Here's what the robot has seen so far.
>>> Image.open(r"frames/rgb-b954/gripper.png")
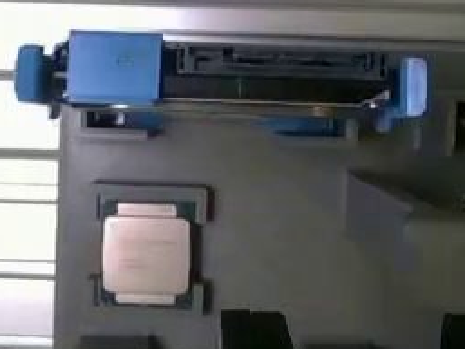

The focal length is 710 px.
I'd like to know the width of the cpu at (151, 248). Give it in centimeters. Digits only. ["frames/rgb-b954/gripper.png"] 4.3
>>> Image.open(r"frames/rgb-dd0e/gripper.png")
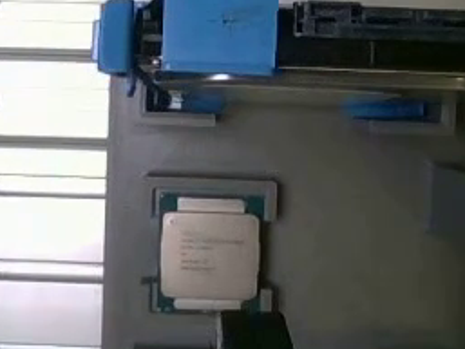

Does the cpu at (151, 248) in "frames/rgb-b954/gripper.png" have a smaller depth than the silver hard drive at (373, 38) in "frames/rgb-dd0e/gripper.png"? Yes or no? no
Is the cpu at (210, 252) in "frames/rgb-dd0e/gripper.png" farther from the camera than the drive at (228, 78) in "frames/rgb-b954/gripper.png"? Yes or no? yes
